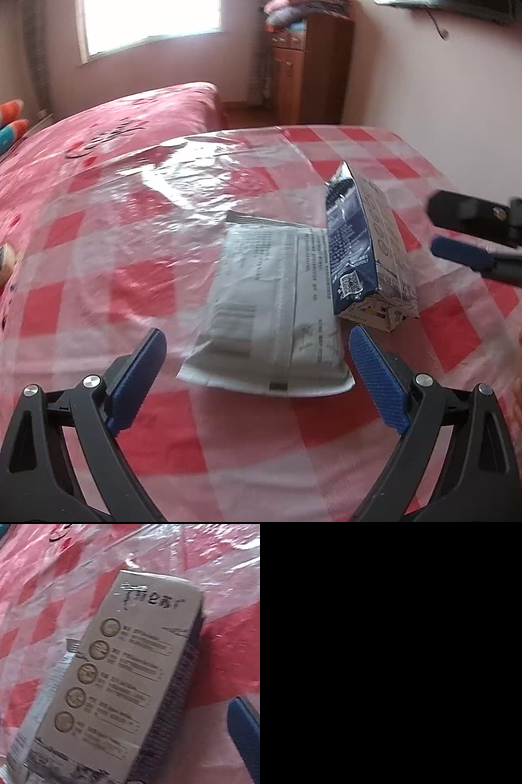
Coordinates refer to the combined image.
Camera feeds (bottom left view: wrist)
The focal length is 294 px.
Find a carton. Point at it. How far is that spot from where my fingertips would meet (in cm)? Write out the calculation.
Where the fingertips would meet: pixel (119, 701), depth ≈ 12.9 cm
Carton: pixel (114, 686), depth ≈ 14.6 cm
Ahead = object depth − fingertip depth = 14.6 − 12.9 = 1.7 cm
Right of the fingertips ≈ -0.3 cm
Down from the fingertips ≈ -0.3 cm
Total distance = √(ahead² + right² + down²) = √(1.7² + (-0.3)² + (-0.3)²) = 1.8 cm
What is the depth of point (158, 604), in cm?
16.0
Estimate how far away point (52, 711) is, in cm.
14.9
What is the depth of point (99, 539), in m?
0.383
